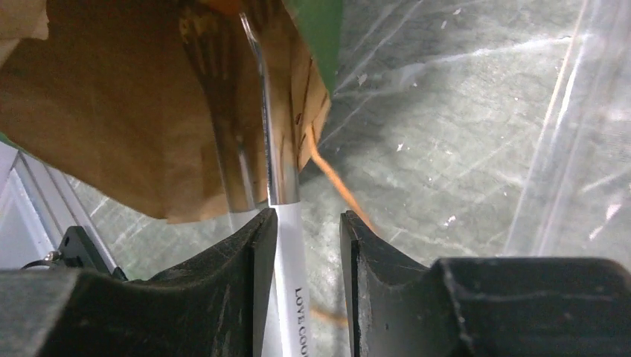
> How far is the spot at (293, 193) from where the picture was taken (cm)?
15.4 cm
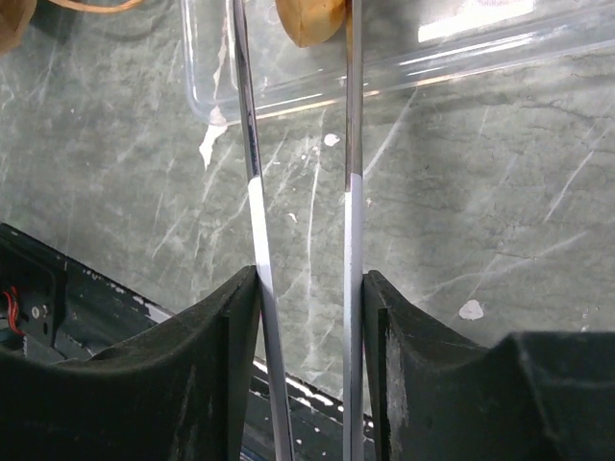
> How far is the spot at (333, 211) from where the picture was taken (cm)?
21.6 cm
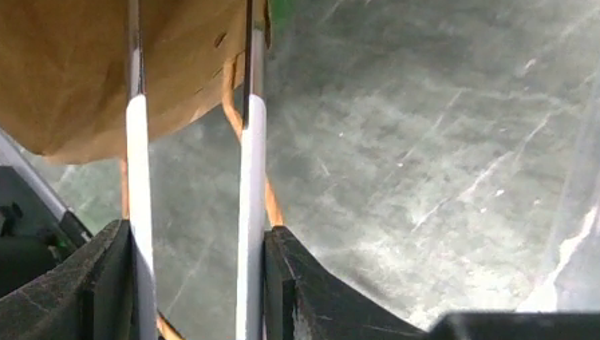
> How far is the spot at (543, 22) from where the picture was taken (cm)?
23.2 cm
